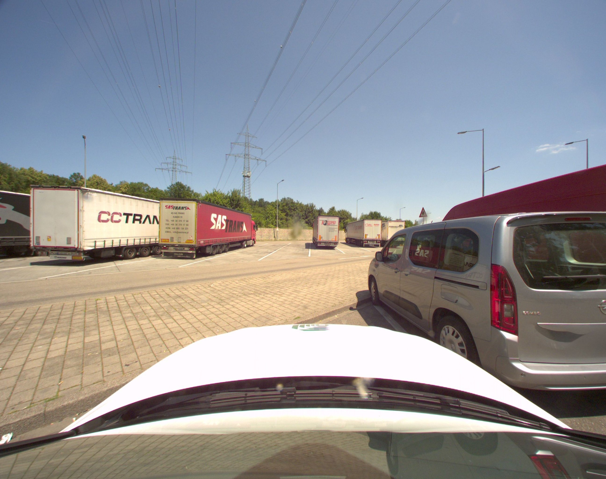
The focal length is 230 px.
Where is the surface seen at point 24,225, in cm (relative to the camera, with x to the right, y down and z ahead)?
(-1768, -76, 1419)

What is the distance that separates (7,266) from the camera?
36.9 ft

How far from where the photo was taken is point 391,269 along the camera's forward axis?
166 inches

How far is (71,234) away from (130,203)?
3715mm

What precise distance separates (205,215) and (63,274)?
794 centimetres

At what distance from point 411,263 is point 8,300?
9185mm

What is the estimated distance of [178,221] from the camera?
49.4 ft

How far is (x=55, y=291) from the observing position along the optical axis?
258 inches

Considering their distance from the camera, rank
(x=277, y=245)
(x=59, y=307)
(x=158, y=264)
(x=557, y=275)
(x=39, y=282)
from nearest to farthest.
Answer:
(x=557, y=275), (x=59, y=307), (x=39, y=282), (x=158, y=264), (x=277, y=245)

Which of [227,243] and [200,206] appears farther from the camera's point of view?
[227,243]

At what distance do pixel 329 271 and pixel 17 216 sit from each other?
19323mm

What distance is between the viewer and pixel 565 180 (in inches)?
141

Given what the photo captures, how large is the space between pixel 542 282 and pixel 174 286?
315 inches

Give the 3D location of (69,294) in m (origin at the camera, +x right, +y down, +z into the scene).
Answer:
(-6.37, 1.49, 6.08)

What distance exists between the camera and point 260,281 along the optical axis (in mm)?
7301

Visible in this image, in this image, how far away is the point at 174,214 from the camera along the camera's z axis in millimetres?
15070

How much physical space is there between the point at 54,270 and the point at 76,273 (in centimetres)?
177

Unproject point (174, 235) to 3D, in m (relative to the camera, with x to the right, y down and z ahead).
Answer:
(-8.80, -0.17, 15.05)

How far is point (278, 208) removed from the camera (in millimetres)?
55822

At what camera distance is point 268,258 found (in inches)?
666

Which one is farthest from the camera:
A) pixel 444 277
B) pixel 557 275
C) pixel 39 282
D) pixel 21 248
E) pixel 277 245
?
pixel 277 245

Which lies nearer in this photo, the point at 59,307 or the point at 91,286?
the point at 59,307

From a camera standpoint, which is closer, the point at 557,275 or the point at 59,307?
the point at 557,275
